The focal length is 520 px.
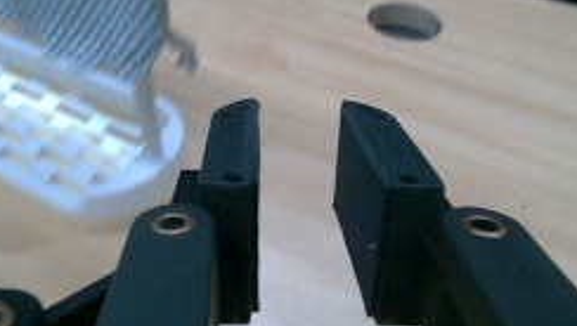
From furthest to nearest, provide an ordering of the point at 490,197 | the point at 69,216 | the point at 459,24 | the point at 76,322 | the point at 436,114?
the point at 459,24 > the point at 436,114 > the point at 490,197 > the point at 69,216 > the point at 76,322

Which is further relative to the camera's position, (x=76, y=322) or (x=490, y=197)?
(x=490, y=197)

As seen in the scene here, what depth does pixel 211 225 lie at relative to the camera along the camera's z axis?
0.069 metres

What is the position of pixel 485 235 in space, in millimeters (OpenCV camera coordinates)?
(26, 9, 70)

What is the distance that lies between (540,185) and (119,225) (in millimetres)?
191

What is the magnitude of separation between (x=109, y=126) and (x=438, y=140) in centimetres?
16.2

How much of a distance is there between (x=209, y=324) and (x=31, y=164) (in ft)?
0.634

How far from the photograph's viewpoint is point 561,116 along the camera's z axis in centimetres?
28.3

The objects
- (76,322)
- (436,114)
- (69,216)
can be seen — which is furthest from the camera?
(436,114)

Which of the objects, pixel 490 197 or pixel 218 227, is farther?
pixel 490 197

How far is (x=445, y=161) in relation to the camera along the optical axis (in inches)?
9.96

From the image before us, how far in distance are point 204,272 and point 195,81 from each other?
0.778 ft

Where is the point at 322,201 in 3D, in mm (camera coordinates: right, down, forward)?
(15, 17, 230)

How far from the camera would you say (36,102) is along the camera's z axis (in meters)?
0.245

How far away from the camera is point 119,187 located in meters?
0.195

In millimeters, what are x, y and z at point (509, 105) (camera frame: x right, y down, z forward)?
(121, -32, 288)

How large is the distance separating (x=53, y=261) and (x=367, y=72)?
195 millimetres

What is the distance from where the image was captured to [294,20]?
33.7 centimetres

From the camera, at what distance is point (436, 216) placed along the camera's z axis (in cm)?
7.7

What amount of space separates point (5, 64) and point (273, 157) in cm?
15.2

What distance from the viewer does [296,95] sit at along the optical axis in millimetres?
282

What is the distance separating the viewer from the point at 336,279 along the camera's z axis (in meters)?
0.203

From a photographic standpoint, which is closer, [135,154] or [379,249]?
[379,249]
